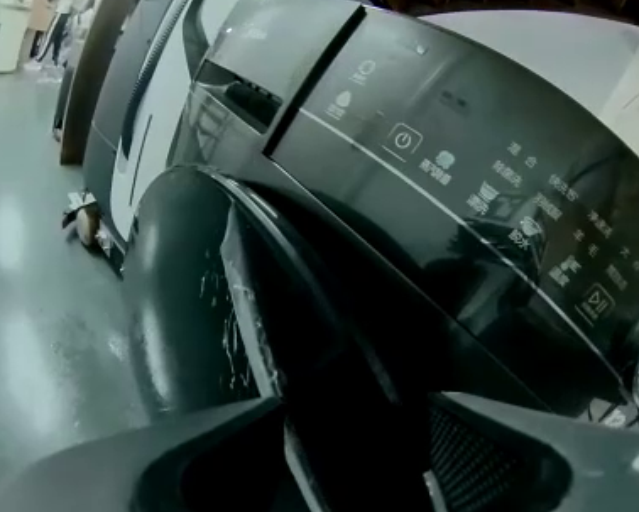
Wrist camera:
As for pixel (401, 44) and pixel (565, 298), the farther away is pixel (401, 44).
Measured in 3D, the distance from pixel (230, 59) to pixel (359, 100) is 6 inches.
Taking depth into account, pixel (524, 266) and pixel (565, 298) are 1 inch apart.
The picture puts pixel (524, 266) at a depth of 4 inches.
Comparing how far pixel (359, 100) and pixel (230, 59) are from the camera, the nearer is pixel (359, 100).
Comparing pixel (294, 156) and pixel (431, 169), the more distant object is pixel (294, 156).
